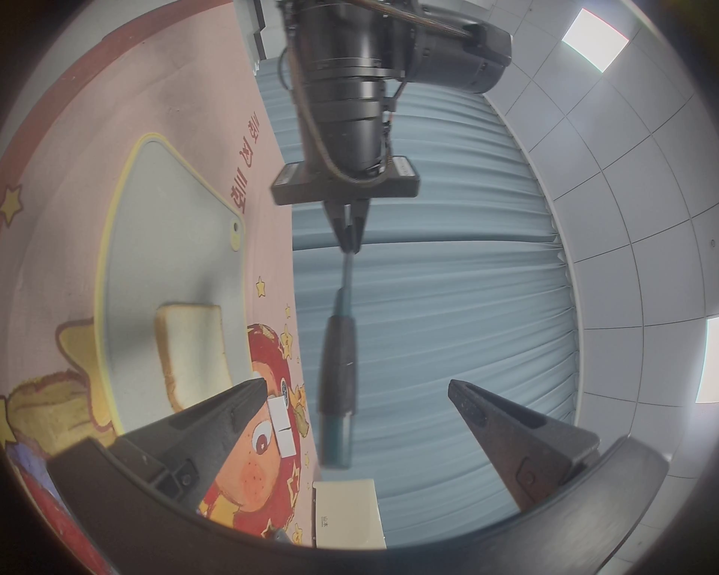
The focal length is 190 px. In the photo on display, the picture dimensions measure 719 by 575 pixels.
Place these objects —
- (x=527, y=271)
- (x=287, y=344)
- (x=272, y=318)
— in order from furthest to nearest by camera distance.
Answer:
(x=527, y=271) → (x=287, y=344) → (x=272, y=318)

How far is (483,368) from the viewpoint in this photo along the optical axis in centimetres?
105.7

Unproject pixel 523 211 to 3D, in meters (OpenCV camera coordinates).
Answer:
(1.379, -0.641, 1.260)

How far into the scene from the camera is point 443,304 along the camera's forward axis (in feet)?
3.635

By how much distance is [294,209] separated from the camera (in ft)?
3.492

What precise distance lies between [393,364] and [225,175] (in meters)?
1.066

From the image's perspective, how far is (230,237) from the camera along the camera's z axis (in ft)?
0.738

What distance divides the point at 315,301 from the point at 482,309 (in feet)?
3.396

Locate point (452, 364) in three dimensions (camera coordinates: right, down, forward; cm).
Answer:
(55.9, 46.3, 104.9)

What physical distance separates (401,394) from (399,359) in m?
0.208

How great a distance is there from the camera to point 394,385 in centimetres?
100.7

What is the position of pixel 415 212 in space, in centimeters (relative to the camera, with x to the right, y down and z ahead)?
(35.3, -47.8, 115.6)

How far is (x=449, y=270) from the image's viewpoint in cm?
113.9

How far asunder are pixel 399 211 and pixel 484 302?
80.5 centimetres

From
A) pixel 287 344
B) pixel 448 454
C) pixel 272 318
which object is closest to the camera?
pixel 272 318

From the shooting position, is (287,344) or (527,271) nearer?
(287,344)

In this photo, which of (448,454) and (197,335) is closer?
(197,335)

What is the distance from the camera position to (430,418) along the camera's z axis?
97.9cm

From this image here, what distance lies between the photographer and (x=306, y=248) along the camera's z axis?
104.8cm

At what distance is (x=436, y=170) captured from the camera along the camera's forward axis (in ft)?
4.043

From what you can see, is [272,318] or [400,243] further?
[400,243]

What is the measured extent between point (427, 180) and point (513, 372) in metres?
1.476

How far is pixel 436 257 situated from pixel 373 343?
63.9 cm
